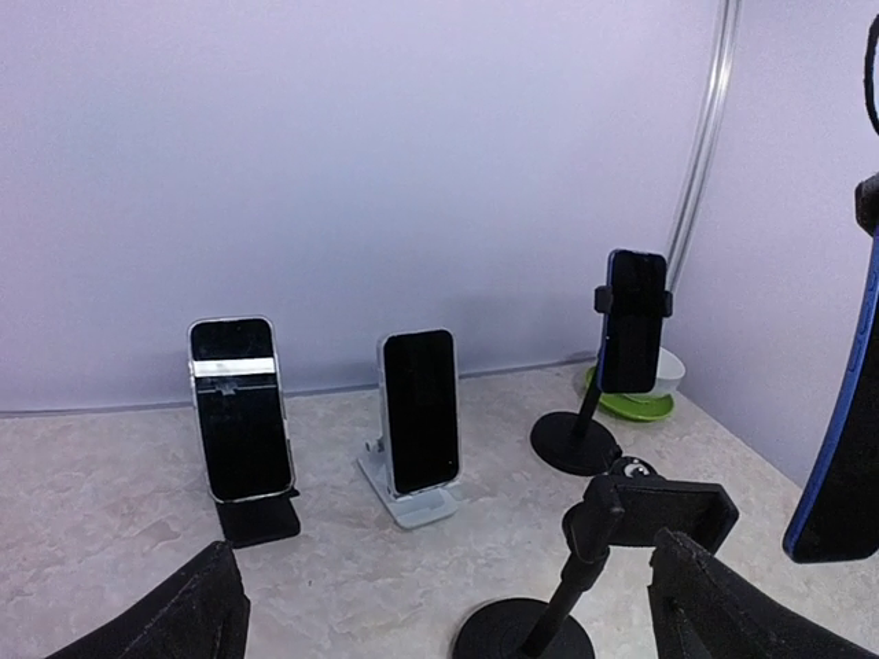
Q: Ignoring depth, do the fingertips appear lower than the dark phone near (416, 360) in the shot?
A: Yes.
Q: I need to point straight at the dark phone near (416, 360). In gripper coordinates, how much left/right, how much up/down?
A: Left by 0.020 meters, then down by 0.121 meters.
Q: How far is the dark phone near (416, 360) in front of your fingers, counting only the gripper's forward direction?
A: 0.304 meters.
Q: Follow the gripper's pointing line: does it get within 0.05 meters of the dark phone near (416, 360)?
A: No.
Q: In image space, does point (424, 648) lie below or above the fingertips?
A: Below.
